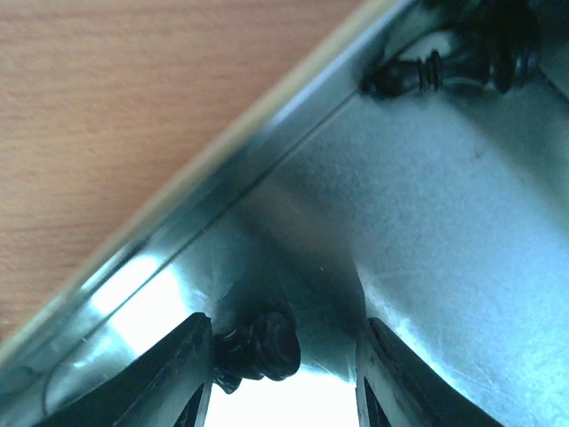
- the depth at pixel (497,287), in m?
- It's roughly 0.097 m from the lens.
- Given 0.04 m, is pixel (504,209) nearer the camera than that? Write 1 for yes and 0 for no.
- 0
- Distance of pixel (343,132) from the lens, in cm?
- Pixel (343,132) sits about 10.0 cm away.
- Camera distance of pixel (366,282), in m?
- I'd say 0.102 m.
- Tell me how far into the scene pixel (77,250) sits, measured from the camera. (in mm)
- Roughly 113 mm from the viewpoint.
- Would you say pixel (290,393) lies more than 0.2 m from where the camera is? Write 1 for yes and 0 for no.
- 0
